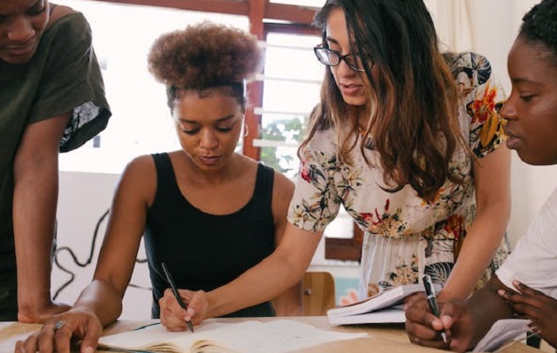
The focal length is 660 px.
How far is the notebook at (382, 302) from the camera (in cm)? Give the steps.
Opposite edges: (328, 322), (423, 289)
True size ≈ 17.4 cm
Size in pixels = sqrt((423 - 328)^2 + (322 - 289)^2) = 101 px
Distance from the camera = focal length * true size / size in pixels = 660 * 17.4 / 101 = 113.7 cm
